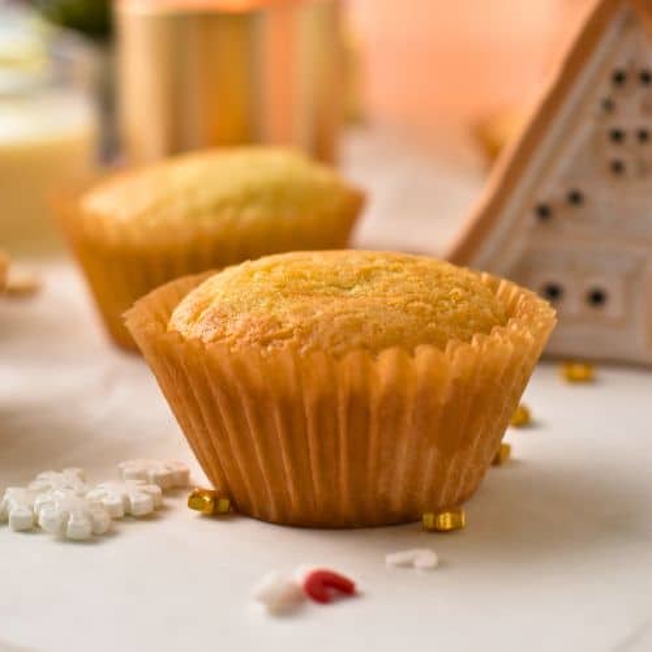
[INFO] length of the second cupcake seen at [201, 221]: 6.1 centimetres.
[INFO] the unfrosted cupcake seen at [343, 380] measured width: 6.1 centimetres.
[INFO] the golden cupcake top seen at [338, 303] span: 5.4 centimetres.
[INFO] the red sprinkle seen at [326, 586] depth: 33.0 centimetres.
